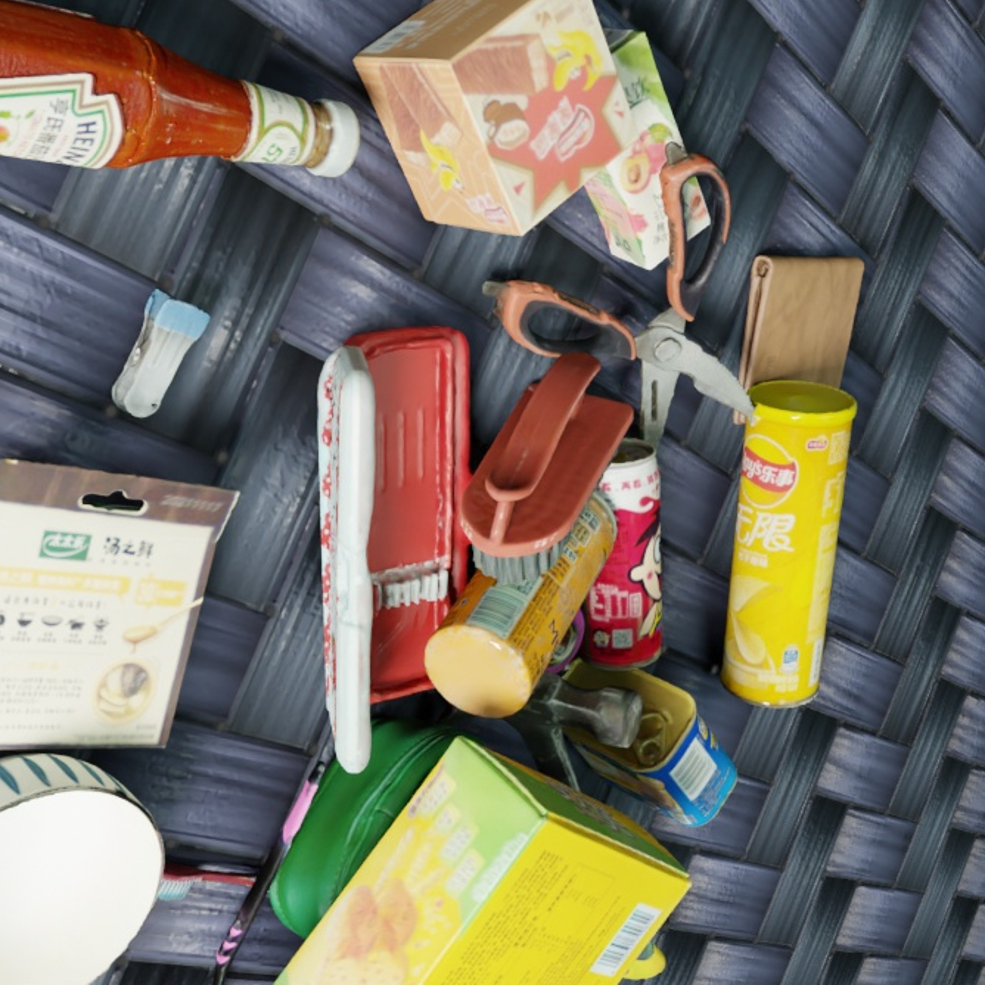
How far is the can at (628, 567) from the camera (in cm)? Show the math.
Edges: (629, 439), (622, 667)
Actual size across the line of sight: about 13.8 cm
Size in the image = sqrt((629 - 622)^2 + (667 - 439)^2) = 228 px
Focal length: about 1350 px
Distance from the camera = focal length * actual size / size in the image = 1350 * 13.8 / 228 = 81.7 cm
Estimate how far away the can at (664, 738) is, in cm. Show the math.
Edges: (565, 678), (735, 785)
Actual size across the line of sight: about 12.4 cm
Size in the image = sqrt((735 - 565)^2 + (785 - 678)^2) = 201 px
Distance from the camera = focal length * actual size / size in the image = 1350 * 12.4 / 201 = 83.3 cm
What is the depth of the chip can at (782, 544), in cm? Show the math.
Edges: (802, 379), (765, 707)
Actual size across the line of sight: about 22.1 cm
Size in the image = sqrt((802 - 765)^2 + (707 - 379)^2) = 330 px
Distance from the camera = focal length * actual size / size in the image = 1350 * 22.1 / 330 = 90.4 cm
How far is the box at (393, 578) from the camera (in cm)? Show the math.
Edges: (362, 333), (362, 772)
Actual size across the line of sight: about 22.1 cm
Size in the image = 772 - 333 = 439 px
Distance from the camera = focal length * actual size / size in the image = 1350 * 22.1 / 439 = 68.0 cm
